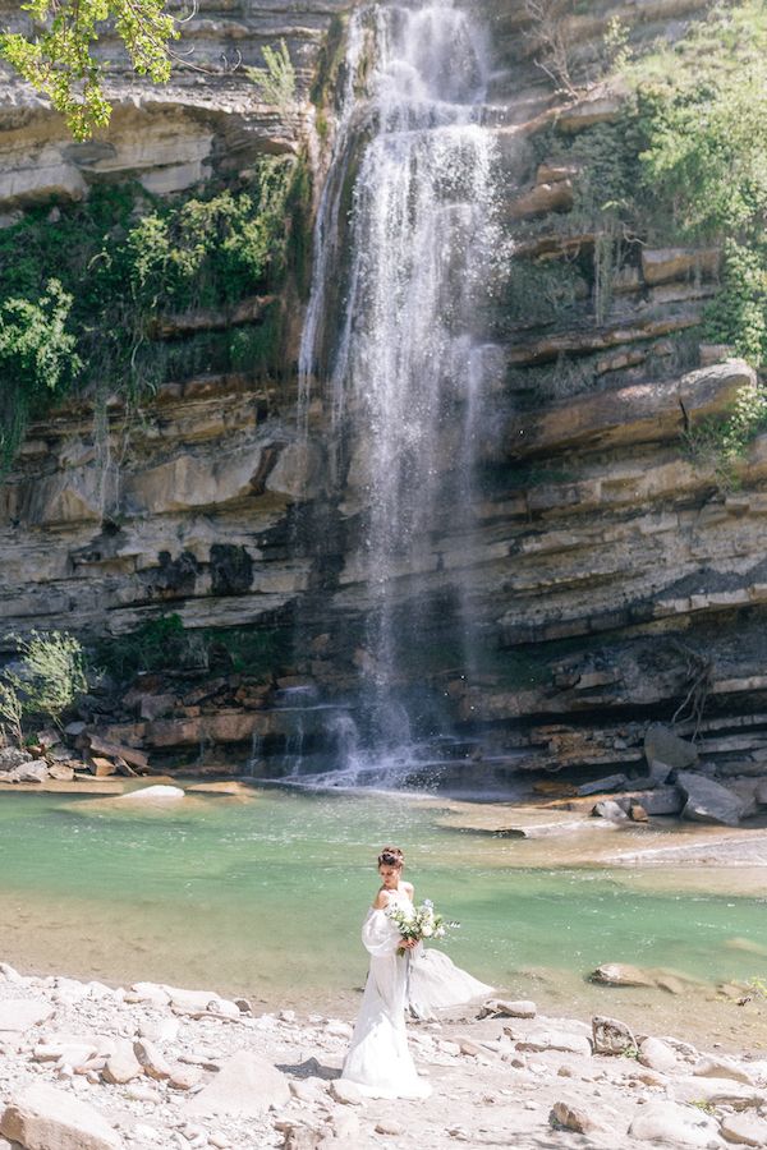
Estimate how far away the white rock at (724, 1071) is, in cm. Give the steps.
Edge pixels: (693, 1069), (755, 1080)
True span ≈ 34.5 cm
Span in pixels = √((755 − 693)² + (1080 − 1069)²) = 63 px
Focal length ≈ 1080 px
Distance = focal length × true span / span in pixels = 1080 × 34.5 / 63 = 591.4 cm
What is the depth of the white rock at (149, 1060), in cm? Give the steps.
Edge pixels: (135, 1040), (165, 1080)
True span ≈ 24.3 cm
Span in pixels = √((165 − 135)² + (1080 − 1040)²) = 50 px
Distance = focal length × true span / span in pixels = 1080 × 24.3 / 50 = 524.9 cm
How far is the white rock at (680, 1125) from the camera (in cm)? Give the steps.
Edge pixels: (629, 1123), (721, 1143)
True span ≈ 41.7 cm
Span in pixels = √((721 − 629)² + (1143 − 1123)²) = 94 px
Distance = focal length × true span / span in pixels = 1080 × 41.7 / 94 = 479.1 cm
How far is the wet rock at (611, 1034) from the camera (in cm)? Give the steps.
Edge pixels: (591, 1044), (637, 1044)
True span ≈ 26.7 cm
Span in pixels = 637 − 591 = 46 px
Distance = focal length × true span / span in pixels = 1080 × 26.7 / 46 = 626.9 cm
